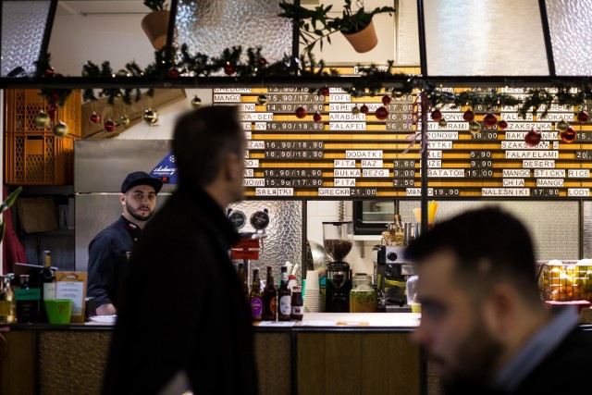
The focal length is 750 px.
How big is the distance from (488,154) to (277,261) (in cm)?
221

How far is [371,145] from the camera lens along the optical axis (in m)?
7.06

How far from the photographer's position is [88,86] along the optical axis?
425cm

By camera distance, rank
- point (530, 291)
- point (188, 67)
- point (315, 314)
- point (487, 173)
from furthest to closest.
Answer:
point (487, 173), point (315, 314), point (188, 67), point (530, 291)

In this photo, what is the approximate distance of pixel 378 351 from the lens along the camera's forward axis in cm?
426

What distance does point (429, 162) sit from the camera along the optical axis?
705 cm

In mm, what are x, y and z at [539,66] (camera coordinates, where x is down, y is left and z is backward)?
(-754, -1399, -4324)

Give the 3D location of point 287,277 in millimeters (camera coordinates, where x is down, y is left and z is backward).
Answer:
(473, 52, -4430)

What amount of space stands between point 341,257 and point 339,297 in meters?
0.31

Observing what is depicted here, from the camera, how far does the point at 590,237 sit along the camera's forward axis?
23.1 ft

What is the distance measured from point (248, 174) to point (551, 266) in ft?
10.4

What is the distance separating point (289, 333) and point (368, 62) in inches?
71.7

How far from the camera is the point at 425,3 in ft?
14.9

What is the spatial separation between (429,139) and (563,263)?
2.19m

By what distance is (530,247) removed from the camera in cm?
119

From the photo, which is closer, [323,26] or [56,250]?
[323,26]

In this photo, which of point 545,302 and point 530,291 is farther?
point 545,302

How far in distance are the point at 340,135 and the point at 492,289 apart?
19.7 feet

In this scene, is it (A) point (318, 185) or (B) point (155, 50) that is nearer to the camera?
(B) point (155, 50)

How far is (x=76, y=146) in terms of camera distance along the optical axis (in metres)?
6.98

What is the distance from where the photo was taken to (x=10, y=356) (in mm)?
4250

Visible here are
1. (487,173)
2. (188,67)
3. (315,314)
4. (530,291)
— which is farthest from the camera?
(487,173)

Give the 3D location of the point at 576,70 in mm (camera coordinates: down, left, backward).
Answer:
(-727, -1611, -4324)
